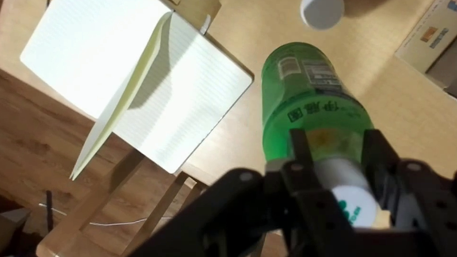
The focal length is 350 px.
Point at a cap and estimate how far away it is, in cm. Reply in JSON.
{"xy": [322, 5], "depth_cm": 37.4}
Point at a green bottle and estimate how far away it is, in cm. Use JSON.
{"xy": [309, 103], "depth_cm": 18.7}
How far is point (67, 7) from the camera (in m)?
0.480
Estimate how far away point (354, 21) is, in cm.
46.4
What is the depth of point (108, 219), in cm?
163.8
